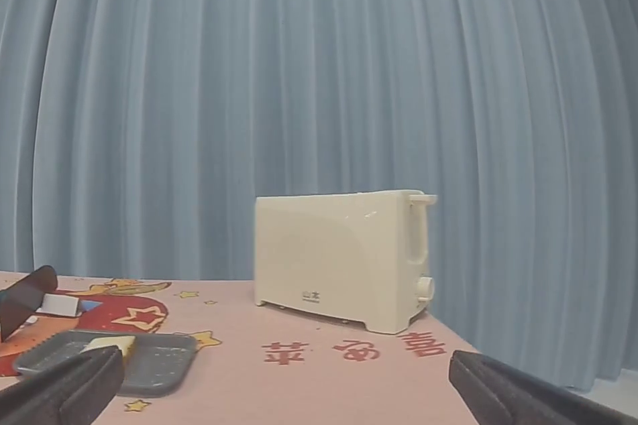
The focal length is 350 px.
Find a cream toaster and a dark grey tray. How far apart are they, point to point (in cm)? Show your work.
Cream toaster: at (345, 257), depth ~ 40.1 cm
Dark grey tray: at (157, 367), depth ~ 28.8 cm
Offset across the image ~ 20.6 cm
Depth offset = 40.1 - 28.8 = 11.3 cm
Distance = sqrt(offset across the image**2 + depth offset**2) = sqrt(20.6**2 + 11.3**2) = 23.5 cm
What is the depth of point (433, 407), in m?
0.219
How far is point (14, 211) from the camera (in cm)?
112.2
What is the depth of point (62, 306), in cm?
41.1
